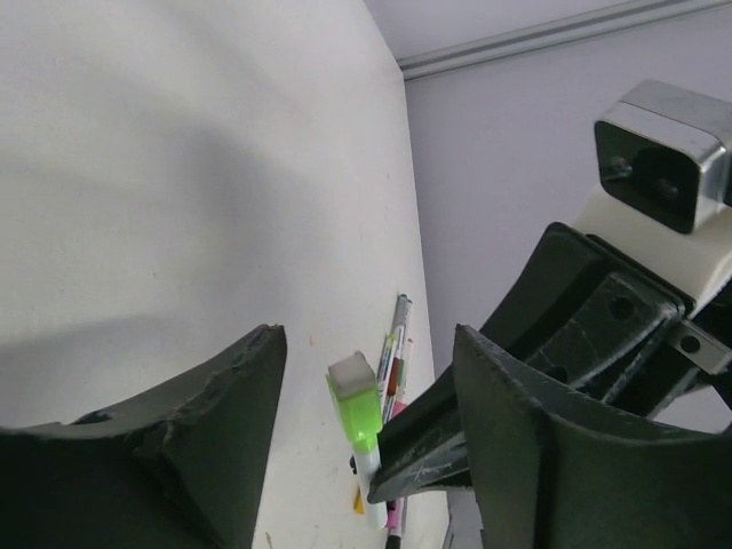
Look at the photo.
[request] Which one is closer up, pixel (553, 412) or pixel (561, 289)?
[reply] Pixel (553, 412) is closer to the camera.
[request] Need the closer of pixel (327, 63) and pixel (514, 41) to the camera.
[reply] Pixel (327, 63) sits closer.
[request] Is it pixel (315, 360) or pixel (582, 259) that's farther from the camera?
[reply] Pixel (315, 360), by depth.
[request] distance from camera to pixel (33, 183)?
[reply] It's roughly 13.2 cm from the lens.
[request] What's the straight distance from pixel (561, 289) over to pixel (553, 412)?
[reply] Best guess: 10.2 cm.
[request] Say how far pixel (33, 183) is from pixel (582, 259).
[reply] Best guess: 18.3 cm.
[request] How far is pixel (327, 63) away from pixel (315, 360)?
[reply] Looks like 25.4 cm.
